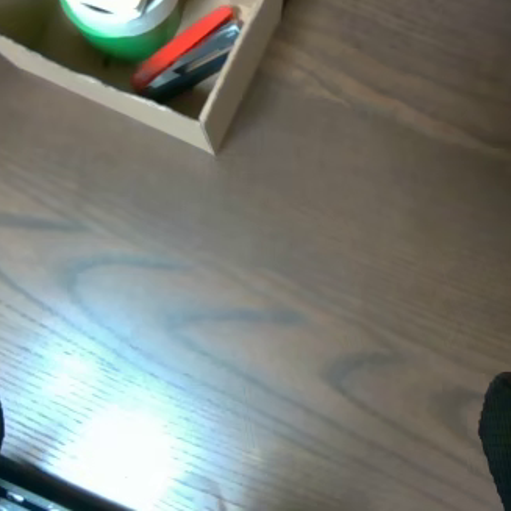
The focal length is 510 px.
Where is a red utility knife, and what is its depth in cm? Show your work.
Pixel: (202, 28)
Endpoints: (133, 85), (228, 7)
Apparent size = sqrt((228 - 133)^2 + (85 - 7)^2) = 123 px
True size ≈ 10.1 cm
Distance = focal length * true size / apparent size = 510 * 10.1 / 123 = 41.9 cm
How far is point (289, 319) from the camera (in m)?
0.419
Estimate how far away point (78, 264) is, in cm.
42.9
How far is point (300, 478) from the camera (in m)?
0.411
